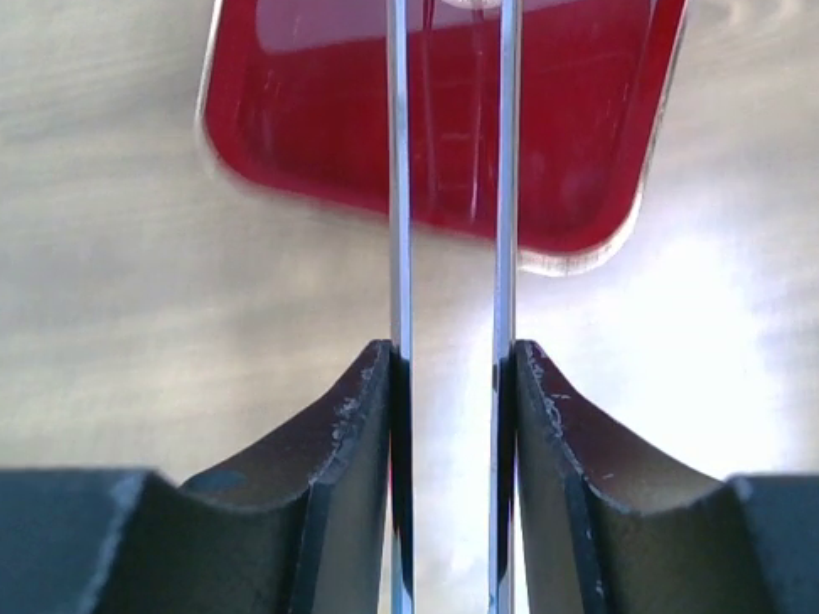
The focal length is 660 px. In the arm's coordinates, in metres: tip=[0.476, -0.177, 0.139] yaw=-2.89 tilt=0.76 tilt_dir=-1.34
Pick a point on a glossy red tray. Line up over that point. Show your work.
Glossy red tray: at (294, 115)
Going straight down, the gripper lands at: (452, 283)
Gap right in the picture ≈ -0.062 m
Gap up in the picture ≈ 0.068 m
Picture right, in the arm's axes = (cos(yaw), sin(yaw)) = (cos(-2.89), sin(-2.89)) = (-0.969, -0.249)
Picture up, in the arm's axes = (-sin(yaw), cos(yaw)) = (0.249, -0.969)
Move = gap right · picture right + gap up · picture up = -0.062 · (-0.969, -0.249) + 0.068 · (0.249, -0.969) = (0.077, -0.050) m
Goal = tip + move = (0.476, -0.177) + (0.077, -0.050) = (0.553, -0.227) m
Length of the move = √(0.077² + (-0.050)²) = 0.092 m
Lined up to begin with (within 0.02 m)? 0.092 ≥ 0.02, so no
